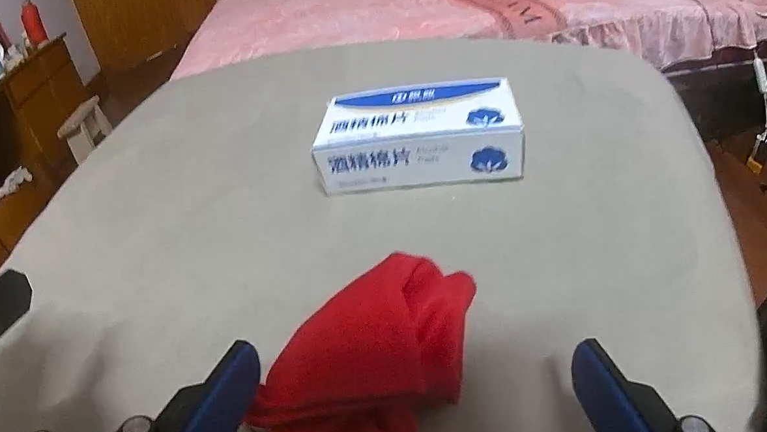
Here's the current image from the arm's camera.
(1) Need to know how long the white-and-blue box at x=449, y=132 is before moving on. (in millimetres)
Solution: 102 mm
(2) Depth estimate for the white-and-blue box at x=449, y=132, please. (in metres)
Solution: 0.182 m
